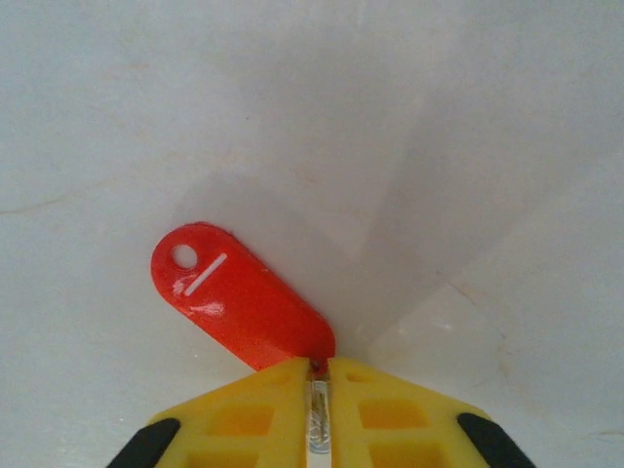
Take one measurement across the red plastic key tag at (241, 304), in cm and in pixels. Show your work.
True span ≈ 2.1 cm
Edge pixels: (213, 337), (271, 272)
Apparent span = √((271 − 213)² + (337 − 272)²) = 87 px
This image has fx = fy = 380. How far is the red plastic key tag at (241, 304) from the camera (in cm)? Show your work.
Depth = focal length × true span ÷ apparent span = 380 × 2.1 ÷ 87 = 9.2 cm
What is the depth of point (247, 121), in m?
0.076
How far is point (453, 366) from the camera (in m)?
0.097
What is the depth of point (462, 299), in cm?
9.1
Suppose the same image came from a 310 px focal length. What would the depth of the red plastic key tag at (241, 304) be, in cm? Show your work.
Depth = focal length × true span ÷ apparent span = 310 × 2.1 ÷ 87 = 7.5 cm
